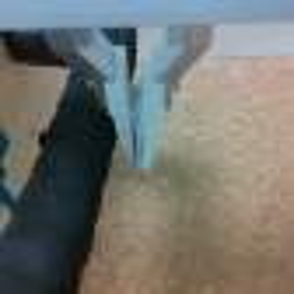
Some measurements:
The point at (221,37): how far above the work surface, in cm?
Its height is 2.1 cm.

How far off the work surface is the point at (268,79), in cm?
Its height is 0.0 cm.

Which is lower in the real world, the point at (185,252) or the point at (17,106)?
It's the point at (185,252).

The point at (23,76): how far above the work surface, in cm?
It's 9.5 cm up.

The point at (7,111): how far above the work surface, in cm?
Its height is 9.1 cm.

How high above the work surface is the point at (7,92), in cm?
It's 10.0 cm up.

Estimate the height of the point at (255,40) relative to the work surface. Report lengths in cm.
It's 1.6 cm up.

